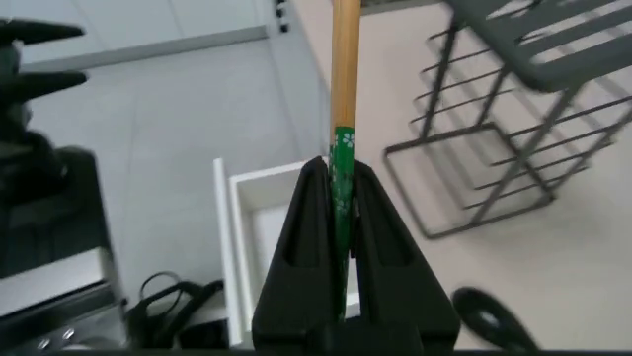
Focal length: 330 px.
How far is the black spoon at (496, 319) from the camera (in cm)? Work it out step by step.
Physical span ≈ 3.1 cm
Edges: (481, 338), (506, 308)
Span in the image = √((506 − 481)² + (338 − 308)²) = 39 px
Distance = focal length × physical span / span in the image = 330 × 3.1 / 39 = 26.2 cm
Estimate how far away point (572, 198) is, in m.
0.332
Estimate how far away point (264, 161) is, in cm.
130.6
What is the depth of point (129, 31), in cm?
159.9
